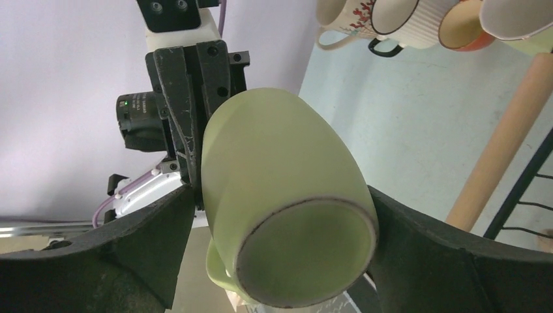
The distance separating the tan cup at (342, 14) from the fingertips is 16.3 in.
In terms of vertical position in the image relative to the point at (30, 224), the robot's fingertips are further up.
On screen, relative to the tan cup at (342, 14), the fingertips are lower.
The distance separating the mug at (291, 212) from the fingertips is 2.2 in.
